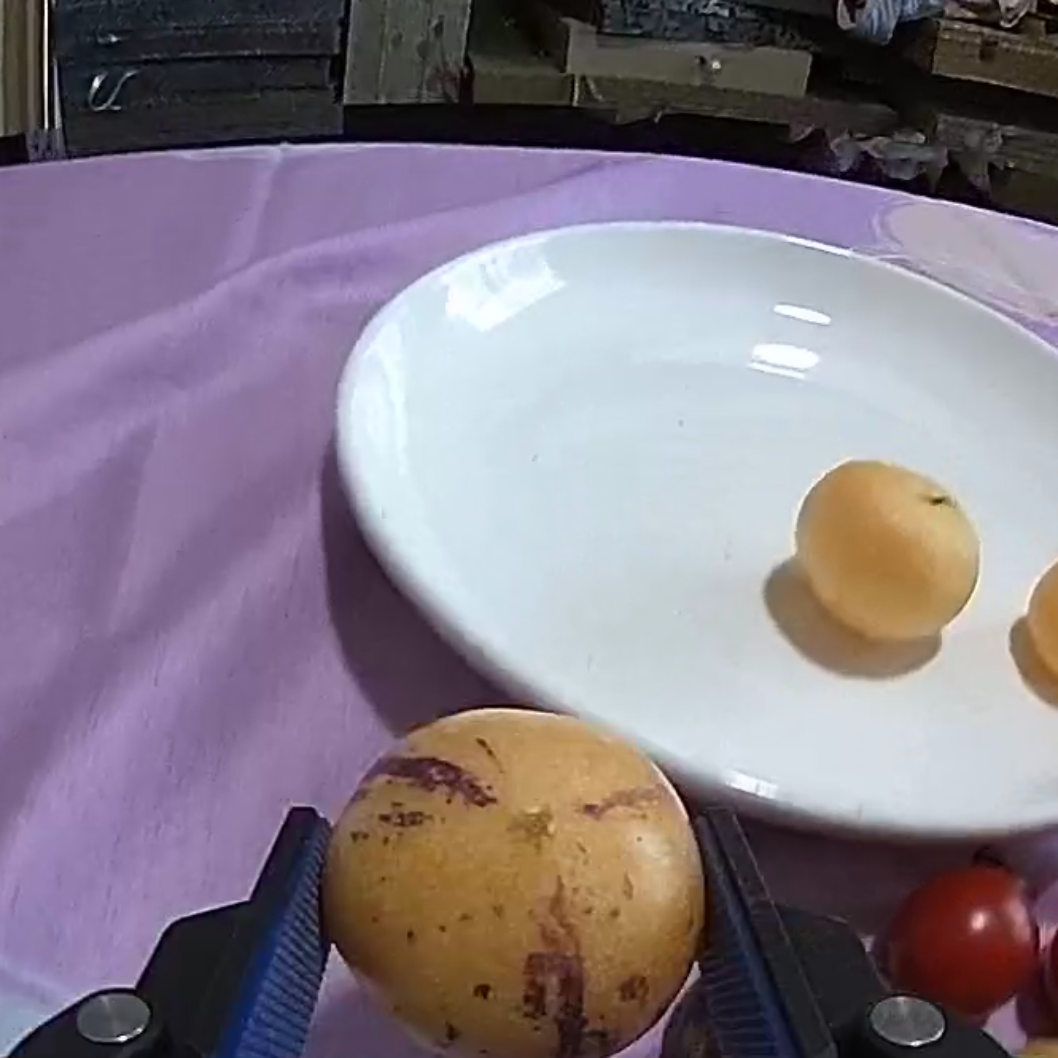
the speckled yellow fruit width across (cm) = 4.2
